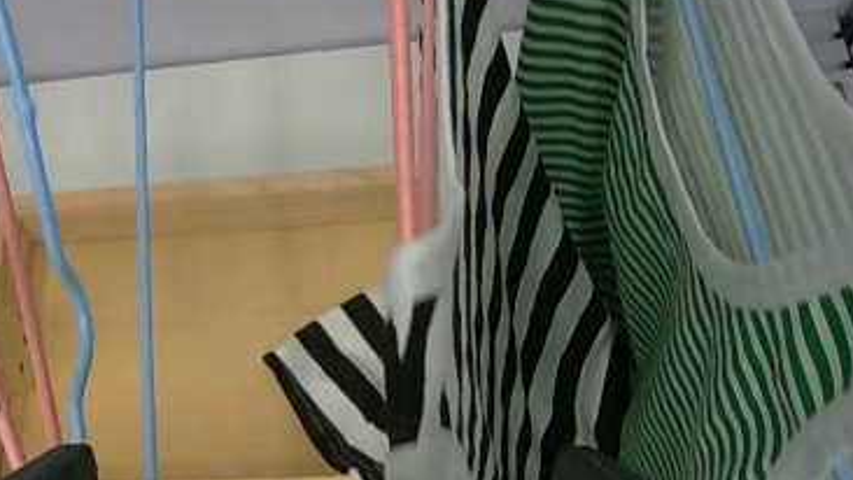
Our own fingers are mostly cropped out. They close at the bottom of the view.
What's the remaining forward stroke to the striped cloth located at (784, 364)? Answer in centimetres.
6.3 cm

Current distance from fingertips to the black-and-white striped garment located at (443, 385)? Answer in centimetres.
6.7 cm

How far left or right should I steer the arm to line up with the striped cloth located at (784, 364)? Answer in centimetres.
right 11.6 cm

